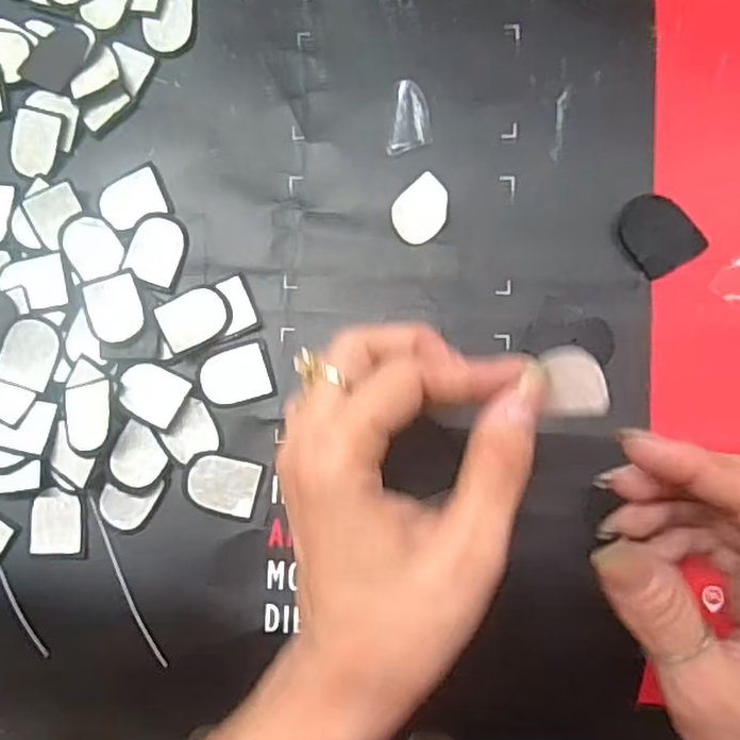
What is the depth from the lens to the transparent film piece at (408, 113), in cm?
31.3
